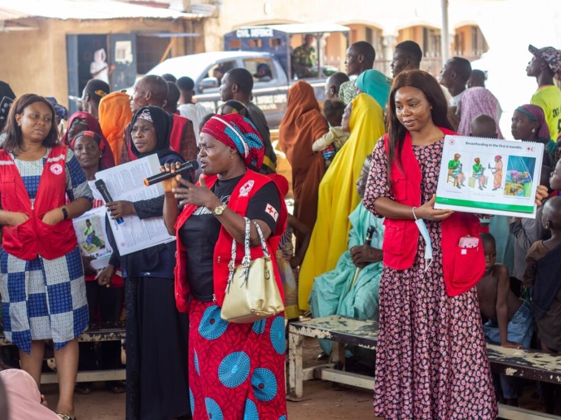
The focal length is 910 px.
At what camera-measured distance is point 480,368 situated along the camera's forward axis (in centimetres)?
449

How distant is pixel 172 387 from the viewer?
5.28 m

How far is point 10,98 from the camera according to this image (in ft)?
21.2

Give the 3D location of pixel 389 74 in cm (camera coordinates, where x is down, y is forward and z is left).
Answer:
(-396, 2669, -319)

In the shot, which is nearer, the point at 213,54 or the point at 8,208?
the point at 8,208

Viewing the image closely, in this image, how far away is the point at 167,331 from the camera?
526cm

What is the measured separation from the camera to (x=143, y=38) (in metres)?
21.5

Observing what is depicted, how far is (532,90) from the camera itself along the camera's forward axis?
14.3m

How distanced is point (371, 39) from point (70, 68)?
1017cm

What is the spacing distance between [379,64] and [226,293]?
22892 mm

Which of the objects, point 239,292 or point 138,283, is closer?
point 239,292

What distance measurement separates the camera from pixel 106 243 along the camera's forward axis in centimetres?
594

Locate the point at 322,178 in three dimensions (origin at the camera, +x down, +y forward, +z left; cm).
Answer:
(-25, 716, -33)

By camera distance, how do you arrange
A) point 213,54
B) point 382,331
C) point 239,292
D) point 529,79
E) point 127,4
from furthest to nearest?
point 127,4 > point 213,54 > point 529,79 > point 382,331 > point 239,292

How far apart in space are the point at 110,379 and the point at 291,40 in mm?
20374

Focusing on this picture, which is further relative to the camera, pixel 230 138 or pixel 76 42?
pixel 76 42

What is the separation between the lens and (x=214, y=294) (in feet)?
13.6

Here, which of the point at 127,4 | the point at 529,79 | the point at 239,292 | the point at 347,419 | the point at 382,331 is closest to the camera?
the point at 239,292

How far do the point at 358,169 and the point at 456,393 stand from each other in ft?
7.87

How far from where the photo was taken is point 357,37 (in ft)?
87.9

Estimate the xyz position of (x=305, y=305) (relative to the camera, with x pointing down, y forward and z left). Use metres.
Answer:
(0.72, 6.84, -0.18)

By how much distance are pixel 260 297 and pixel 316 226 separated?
295 cm

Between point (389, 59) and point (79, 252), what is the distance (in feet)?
70.9
